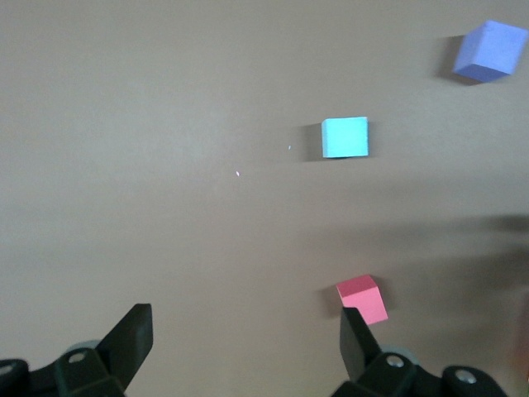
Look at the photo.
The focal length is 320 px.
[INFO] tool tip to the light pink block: 40.3 centimeters
